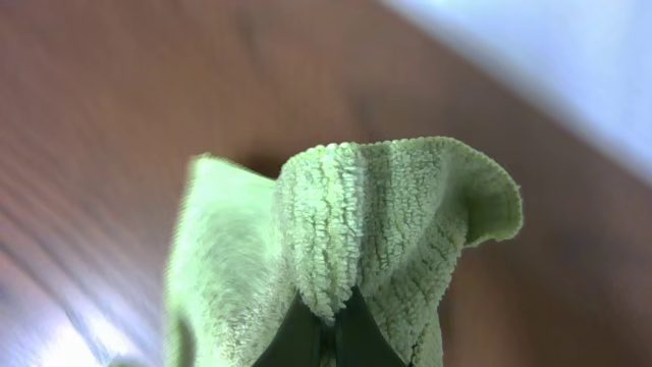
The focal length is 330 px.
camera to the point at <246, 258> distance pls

18.6 cm

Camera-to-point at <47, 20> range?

24.6 cm

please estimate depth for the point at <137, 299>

21.7 cm

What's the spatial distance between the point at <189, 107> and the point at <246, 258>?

13.1 cm

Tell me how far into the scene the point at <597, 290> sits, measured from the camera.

26.8 cm

